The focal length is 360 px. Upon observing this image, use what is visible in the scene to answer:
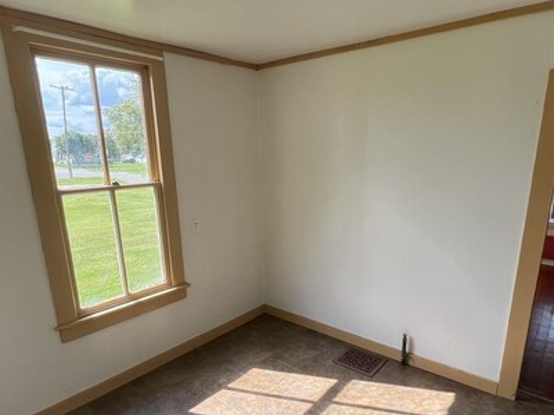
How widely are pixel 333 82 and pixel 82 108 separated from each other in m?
1.76

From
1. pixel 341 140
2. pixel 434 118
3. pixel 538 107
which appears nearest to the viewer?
pixel 538 107

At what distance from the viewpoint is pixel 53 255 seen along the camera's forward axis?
7.17 feet

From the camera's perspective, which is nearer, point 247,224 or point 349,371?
point 349,371

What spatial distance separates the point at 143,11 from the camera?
82.6 inches

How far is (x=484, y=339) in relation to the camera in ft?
7.60

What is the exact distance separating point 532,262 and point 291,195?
6.28 feet

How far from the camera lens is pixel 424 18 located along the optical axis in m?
2.25

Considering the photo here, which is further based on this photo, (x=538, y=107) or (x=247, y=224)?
(x=247, y=224)

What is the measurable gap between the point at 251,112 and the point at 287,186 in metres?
0.73

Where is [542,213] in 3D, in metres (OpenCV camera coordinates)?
(1.55, 0.05, 2.05)

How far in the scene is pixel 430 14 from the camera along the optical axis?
7.15 ft

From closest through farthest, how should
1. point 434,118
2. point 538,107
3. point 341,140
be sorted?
point 538,107, point 434,118, point 341,140

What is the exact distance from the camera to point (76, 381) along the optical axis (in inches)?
91.6

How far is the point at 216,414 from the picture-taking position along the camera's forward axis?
221cm

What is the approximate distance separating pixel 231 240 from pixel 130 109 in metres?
1.34

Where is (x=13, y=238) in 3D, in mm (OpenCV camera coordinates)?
(-1473, 190, 2054)

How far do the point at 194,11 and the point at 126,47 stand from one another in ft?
2.13

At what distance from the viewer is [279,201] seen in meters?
3.42

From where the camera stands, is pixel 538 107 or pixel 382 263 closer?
pixel 538 107

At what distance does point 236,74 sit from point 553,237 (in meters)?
4.79

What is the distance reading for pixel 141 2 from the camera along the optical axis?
1.97 m

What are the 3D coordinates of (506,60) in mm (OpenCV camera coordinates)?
(1329, -834, 2143)
